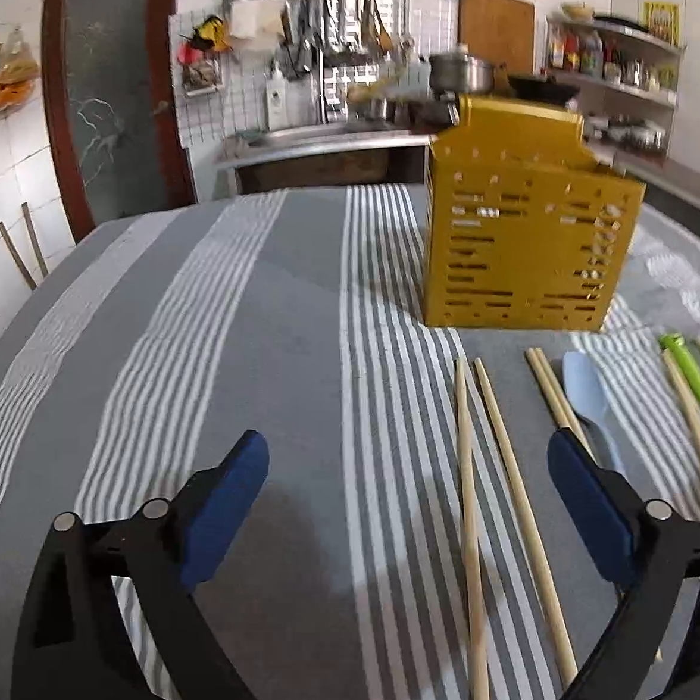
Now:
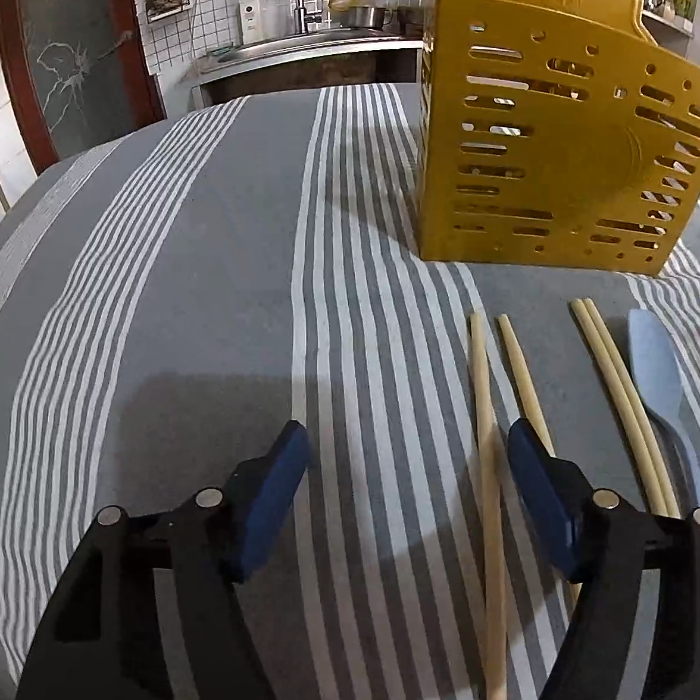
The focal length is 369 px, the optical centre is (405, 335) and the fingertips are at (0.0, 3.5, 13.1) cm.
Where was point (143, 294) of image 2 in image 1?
[228, 336]
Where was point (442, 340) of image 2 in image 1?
[438, 374]
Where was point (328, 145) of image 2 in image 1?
[357, 241]
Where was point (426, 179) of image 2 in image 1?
[428, 274]
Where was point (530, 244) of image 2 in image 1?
[498, 314]
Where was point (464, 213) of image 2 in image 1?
[453, 294]
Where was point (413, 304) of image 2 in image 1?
[420, 352]
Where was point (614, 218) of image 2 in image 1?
[556, 292]
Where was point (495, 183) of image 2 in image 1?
[472, 274]
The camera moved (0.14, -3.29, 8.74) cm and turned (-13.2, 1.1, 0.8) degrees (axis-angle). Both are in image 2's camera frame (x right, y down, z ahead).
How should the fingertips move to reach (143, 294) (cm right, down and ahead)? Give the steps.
Same point in image 1: (228, 336)
Lens distortion: too large to triangulate
Depth by eye ≈ 16.2 cm
Right of the camera ≈ -14.2 cm
Down from the camera ≈ -2.2 cm
Offset = (right, down, depth) − fingertips = (-14.2, -2.2, 16.2) − (0.0, 3.5, 13.1) = (-14.2, -5.7, 3.1) cm
Would the fingertips close on that exact spot? no
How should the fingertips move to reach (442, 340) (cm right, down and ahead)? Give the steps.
Same point in image 1: (438, 374)
Lens distortion: small
With the camera's turn undone = (438, 374) rotated by (13.2, -1.1, -0.8) degrees = (431, 288)
Disparity in y = 288 − 340 = -52 px
Pixels from centre = 288 − 335 = -47 px
Depth = (focal length × move down − pixels from centre × move ahead) ÷ disparity = (369 × (-3.29) − (-47) × 8.74) ÷ (-52) = (-1214.01 − (-410.78)) ÷ (-52) = -803.23 ÷ (-52) = 15.4 cm
Right of the camera = (x − centre x) × depth ÷ focal length = (442 − 405) × 15.4 ÷ 369 = 1.5 cm
Down from the camera = (y − centre y) × depth ÷ focal length = (340 − 335) × 15.4 ÷ 369 = 0.2 cm
Offset = (right, down, depth) − fingertips = (1.5, 0.2, 15.4) − (0.0, 3.5, 13.1) = (1.5, -3.3, 2.3) cm
Would the fingertips close on that exact spot? no
